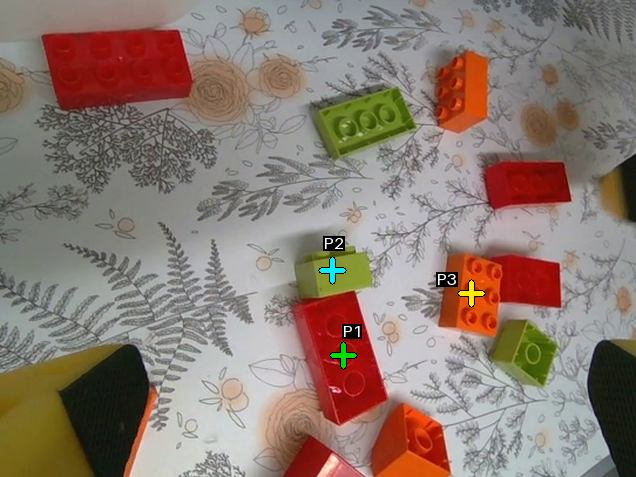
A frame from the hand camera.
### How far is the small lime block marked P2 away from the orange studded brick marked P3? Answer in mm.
roughly 99 millimeters

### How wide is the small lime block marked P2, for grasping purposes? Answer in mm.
roughly 23 millimeters

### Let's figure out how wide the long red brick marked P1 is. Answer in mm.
Probably around 34 millimeters.

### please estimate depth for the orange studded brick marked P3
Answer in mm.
Its depth is about 286 millimeters.

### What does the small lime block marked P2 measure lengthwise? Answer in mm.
Somewhere around 43 millimeters.

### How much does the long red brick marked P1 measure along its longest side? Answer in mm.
I make the long red brick marked P1 about 62 millimeters.

